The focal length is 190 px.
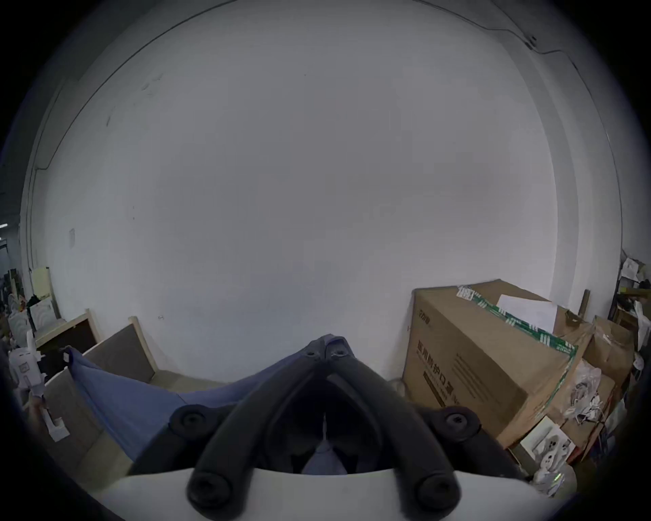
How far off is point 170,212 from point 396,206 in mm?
948

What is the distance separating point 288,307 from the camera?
2.415ft

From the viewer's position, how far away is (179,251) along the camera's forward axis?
690 millimetres

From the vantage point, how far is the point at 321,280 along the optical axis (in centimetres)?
71.6

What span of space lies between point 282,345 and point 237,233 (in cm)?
50.3

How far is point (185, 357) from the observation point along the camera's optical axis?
2.619ft

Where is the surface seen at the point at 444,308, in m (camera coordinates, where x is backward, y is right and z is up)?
(-0.570, 0.410, -0.164)

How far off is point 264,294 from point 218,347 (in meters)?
0.399

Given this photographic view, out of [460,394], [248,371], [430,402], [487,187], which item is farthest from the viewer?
[248,371]

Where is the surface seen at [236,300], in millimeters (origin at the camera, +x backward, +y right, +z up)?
(-731, -368, -164)

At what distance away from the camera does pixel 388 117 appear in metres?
0.588

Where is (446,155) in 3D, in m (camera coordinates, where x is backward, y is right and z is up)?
(-0.611, 0.493, 0.430)

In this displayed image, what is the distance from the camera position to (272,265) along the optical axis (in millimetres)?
703

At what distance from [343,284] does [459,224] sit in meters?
0.548

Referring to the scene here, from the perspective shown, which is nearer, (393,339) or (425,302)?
(425,302)

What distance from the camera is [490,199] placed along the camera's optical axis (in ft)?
2.087

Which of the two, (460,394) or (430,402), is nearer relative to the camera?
(460,394)

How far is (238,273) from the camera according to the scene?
27.89 inches

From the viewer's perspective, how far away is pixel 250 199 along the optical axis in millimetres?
656

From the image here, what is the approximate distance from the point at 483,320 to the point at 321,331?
603 mm

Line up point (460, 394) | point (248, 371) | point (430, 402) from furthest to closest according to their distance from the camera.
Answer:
point (248, 371), point (430, 402), point (460, 394)

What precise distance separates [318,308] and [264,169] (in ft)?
1.861

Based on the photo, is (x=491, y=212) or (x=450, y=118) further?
(x=491, y=212)
